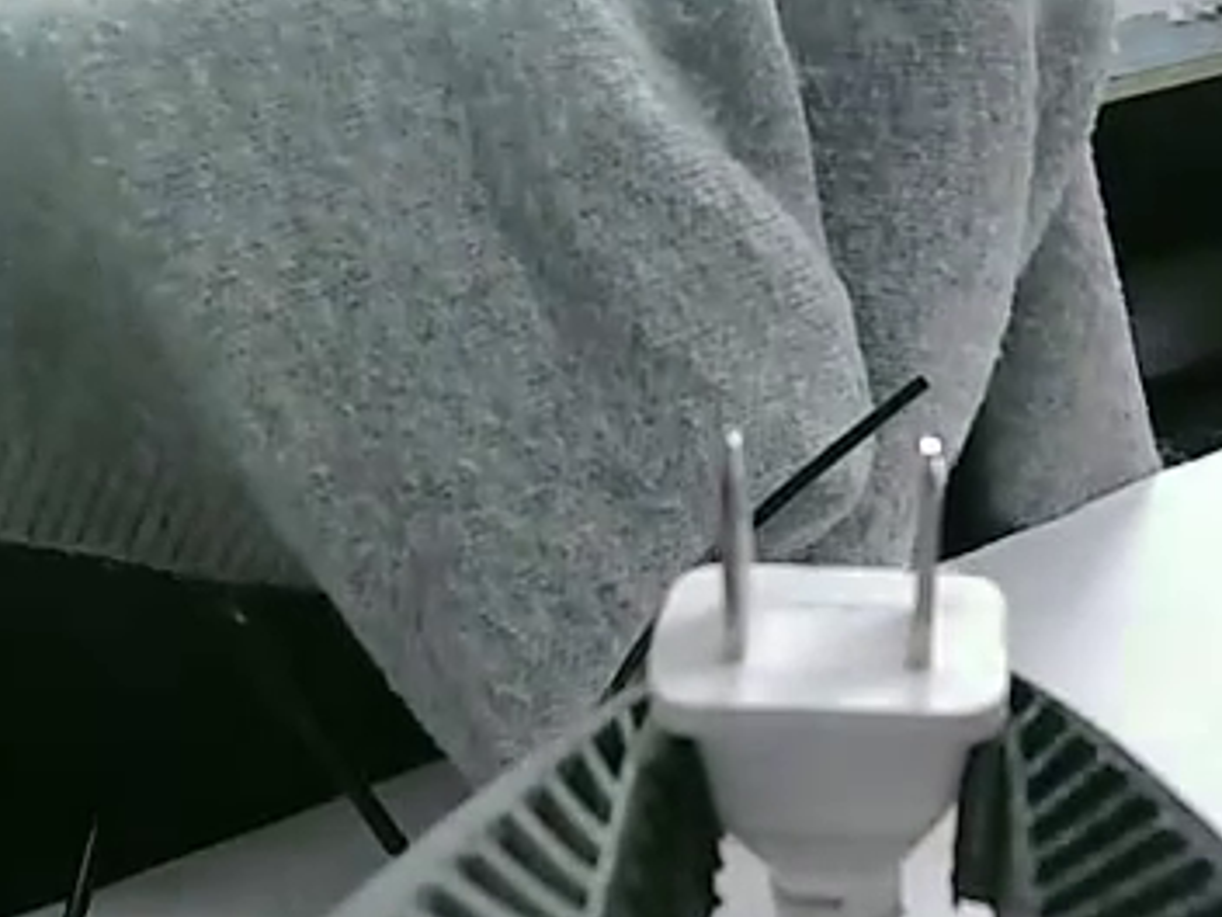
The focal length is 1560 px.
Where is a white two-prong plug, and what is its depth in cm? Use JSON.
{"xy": [834, 689], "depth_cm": 11.4}
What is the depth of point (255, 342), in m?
0.374
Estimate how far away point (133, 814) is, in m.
0.461
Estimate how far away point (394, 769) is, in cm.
49.5
